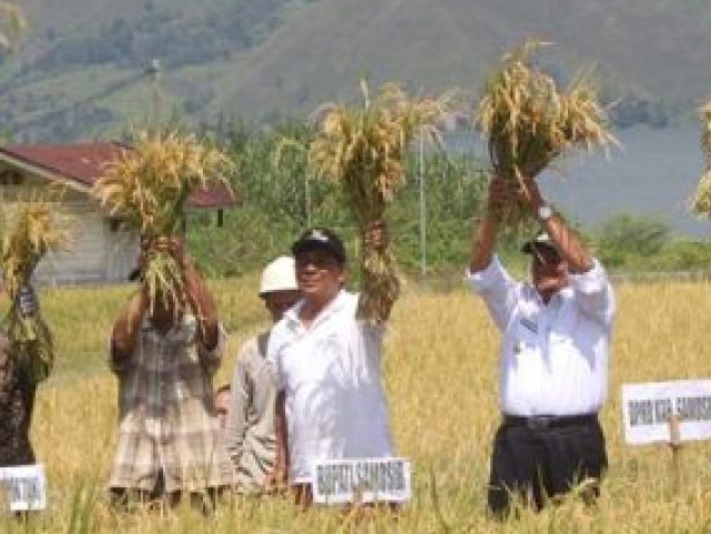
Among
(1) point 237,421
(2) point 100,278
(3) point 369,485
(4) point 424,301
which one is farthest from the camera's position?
(2) point 100,278

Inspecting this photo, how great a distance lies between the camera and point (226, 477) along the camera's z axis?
906 cm

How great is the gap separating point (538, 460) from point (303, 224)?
154 feet

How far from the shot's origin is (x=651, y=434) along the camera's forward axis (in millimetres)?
9337

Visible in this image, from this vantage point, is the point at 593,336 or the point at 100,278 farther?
the point at 100,278

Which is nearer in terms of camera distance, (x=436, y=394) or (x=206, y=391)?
(x=206, y=391)

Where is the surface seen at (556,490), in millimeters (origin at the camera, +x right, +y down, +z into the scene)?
(759, 843, 8633)

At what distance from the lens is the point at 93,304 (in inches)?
1352

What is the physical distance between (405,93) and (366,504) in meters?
1.77

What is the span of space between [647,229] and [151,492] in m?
53.8

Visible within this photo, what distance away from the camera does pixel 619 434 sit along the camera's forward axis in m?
15.1

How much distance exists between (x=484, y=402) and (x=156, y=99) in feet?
30.6

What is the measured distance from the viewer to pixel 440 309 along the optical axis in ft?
94.1

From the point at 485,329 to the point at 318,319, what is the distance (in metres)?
16.2

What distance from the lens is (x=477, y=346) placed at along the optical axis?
22714mm

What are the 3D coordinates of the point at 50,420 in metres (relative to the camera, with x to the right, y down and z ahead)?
(-2.40, 1.20, 18.07)

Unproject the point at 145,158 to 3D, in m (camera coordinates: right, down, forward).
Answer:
(-0.78, -0.41, 8.54)

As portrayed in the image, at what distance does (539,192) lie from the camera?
8706 millimetres

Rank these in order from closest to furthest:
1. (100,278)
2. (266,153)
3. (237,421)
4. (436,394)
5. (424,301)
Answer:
(237,421) < (436,394) < (424,301) < (100,278) < (266,153)

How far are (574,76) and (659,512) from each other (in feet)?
7.50

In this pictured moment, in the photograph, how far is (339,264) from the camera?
8772 millimetres

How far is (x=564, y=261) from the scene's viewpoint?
339 inches

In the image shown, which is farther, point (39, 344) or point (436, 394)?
point (436, 394)
